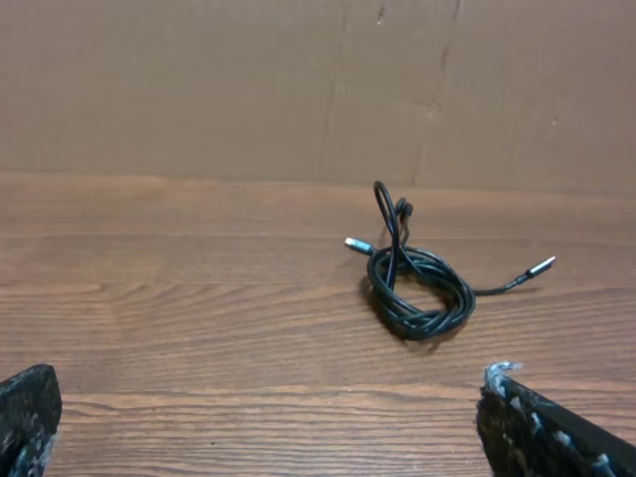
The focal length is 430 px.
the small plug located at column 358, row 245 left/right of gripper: Right.
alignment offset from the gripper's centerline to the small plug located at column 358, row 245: 9.1 cm right and 14.4 cm down.
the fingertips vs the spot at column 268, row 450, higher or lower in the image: Higher.
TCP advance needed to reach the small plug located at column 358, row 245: 35.5 cm.
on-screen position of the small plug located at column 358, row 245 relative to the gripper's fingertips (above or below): Above.
